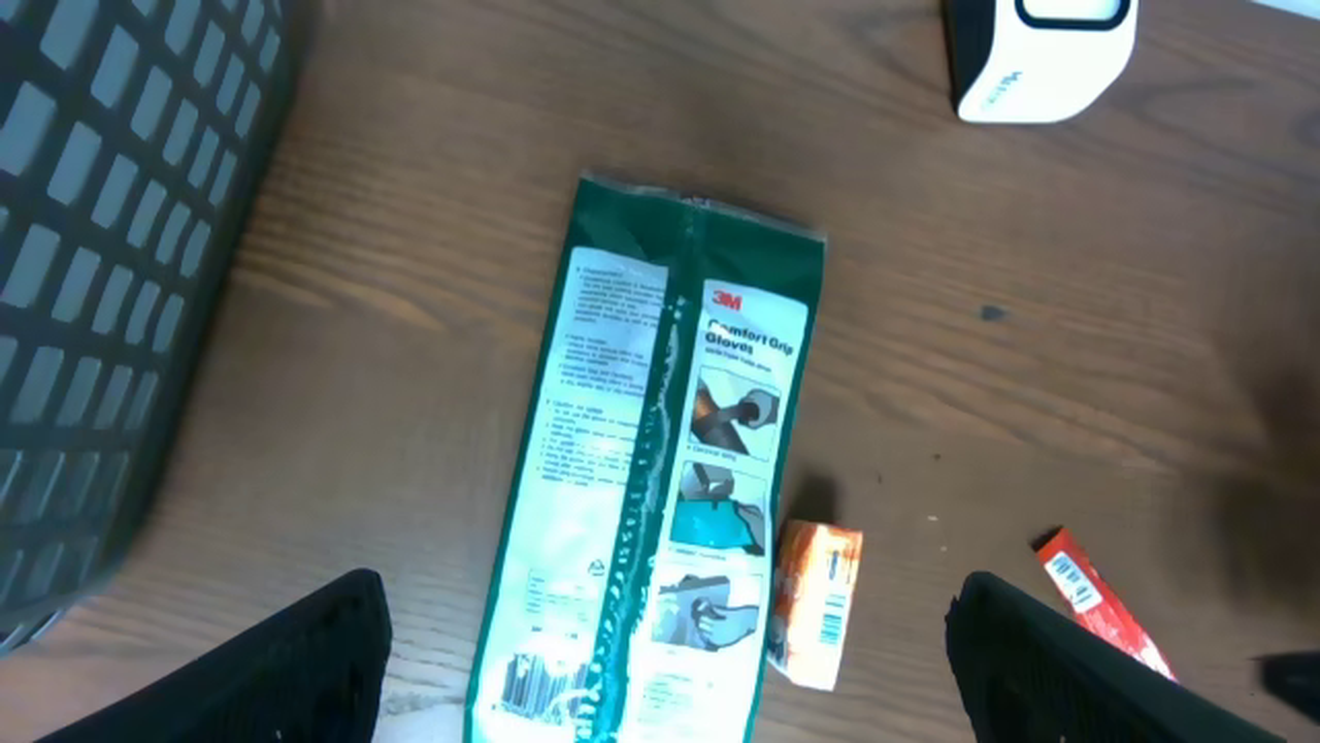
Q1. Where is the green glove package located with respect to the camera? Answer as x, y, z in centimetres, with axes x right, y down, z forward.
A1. (-2.0, 12.8, 31.1)

